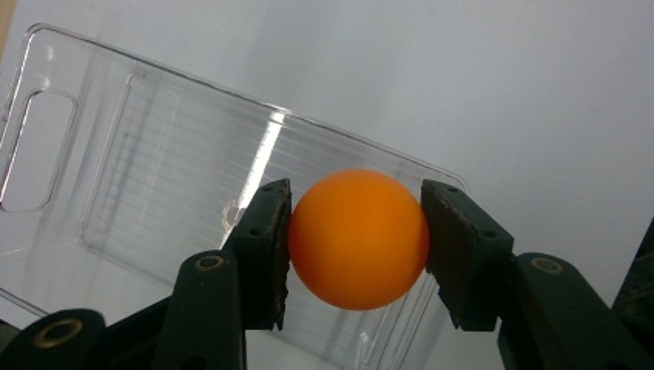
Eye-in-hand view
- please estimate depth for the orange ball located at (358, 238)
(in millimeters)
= 73
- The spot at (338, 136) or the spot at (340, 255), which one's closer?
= spot at (340, 255)
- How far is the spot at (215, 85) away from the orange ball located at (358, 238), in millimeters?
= 218
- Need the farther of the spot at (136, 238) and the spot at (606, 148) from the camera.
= spot at (136, 238)
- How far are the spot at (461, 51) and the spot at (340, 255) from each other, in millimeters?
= 199
